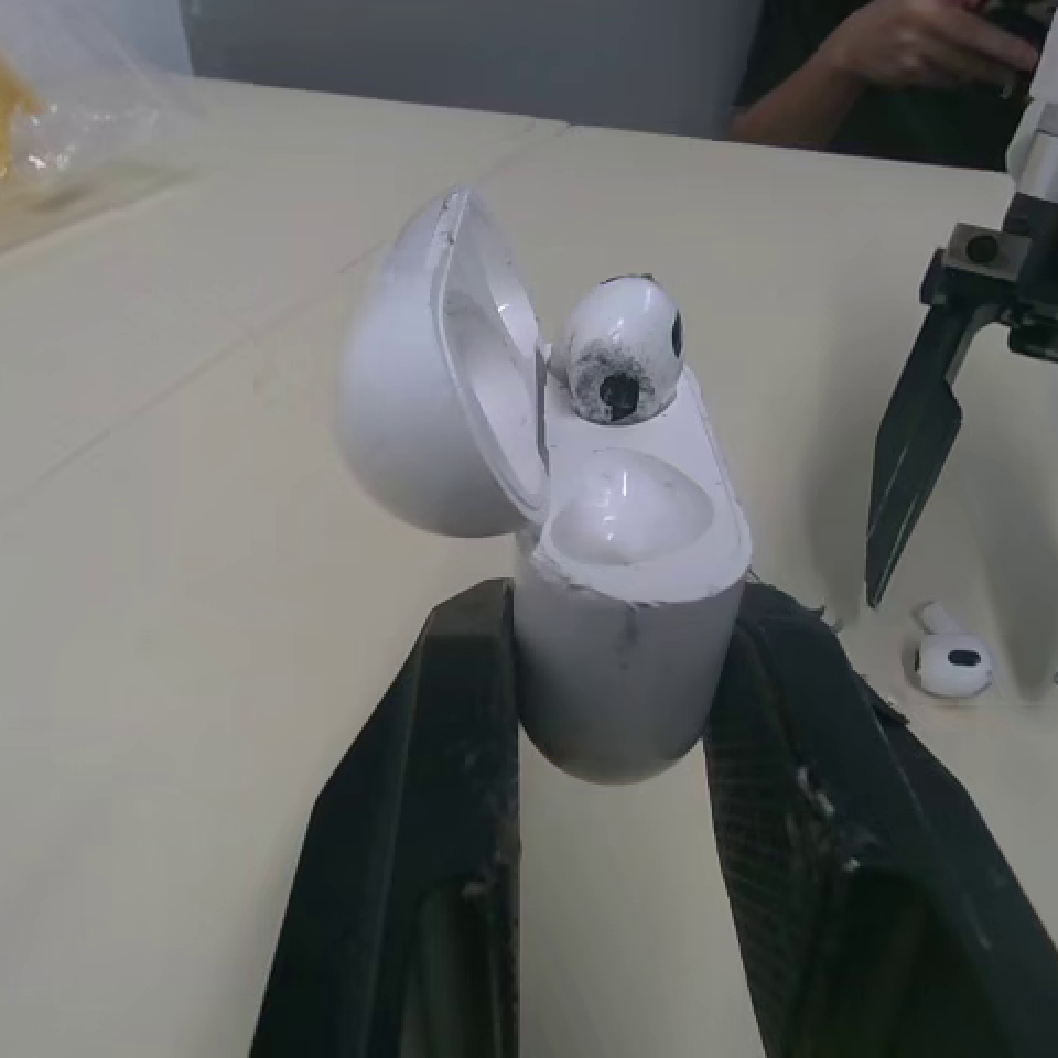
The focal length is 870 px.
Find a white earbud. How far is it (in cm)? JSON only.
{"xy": [955, 660], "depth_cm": 20.4}
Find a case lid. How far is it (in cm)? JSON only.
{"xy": [444, 364], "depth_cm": 6.4}
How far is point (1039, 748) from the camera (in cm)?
19.3
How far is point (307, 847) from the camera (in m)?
0.062
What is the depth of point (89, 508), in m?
0.254
